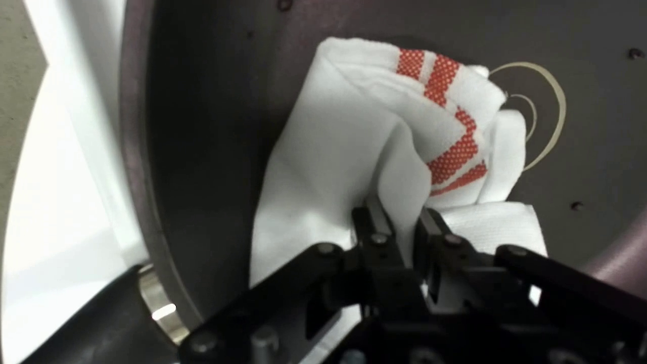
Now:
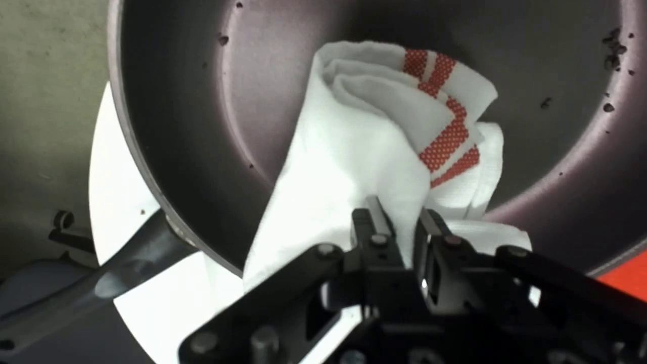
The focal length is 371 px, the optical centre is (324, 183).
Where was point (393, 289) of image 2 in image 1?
on the gripper
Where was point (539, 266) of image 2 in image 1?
on the gripper
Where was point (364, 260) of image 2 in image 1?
on the gripper
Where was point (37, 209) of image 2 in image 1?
out of view
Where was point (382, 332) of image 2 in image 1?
on the gripper
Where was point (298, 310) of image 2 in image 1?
on the gripper
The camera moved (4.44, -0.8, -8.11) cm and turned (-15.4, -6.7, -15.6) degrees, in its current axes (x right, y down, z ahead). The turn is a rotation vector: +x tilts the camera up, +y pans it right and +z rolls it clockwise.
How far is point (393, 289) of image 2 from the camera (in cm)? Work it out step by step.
Same point in image 1: it moves with the camera, so can't triangulate
Depth by eye ≈ 9.6 cm
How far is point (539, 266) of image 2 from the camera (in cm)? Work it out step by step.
Same point in image 1: it moves with the camera, so can't triangulate
Depth by eye ≈ 11.6 cm
